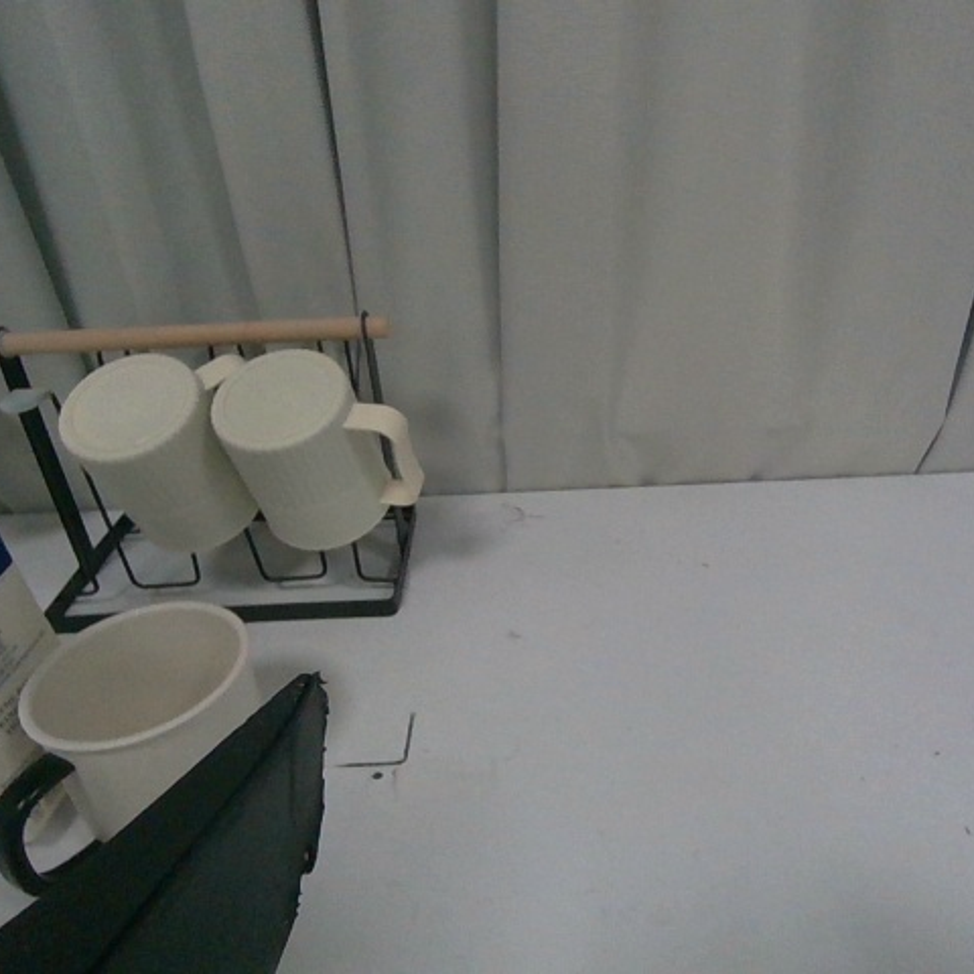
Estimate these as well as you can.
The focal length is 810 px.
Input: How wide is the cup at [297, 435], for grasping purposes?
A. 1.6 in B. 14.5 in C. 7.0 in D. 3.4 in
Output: D.
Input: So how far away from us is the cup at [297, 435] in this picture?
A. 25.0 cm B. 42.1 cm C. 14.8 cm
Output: B.
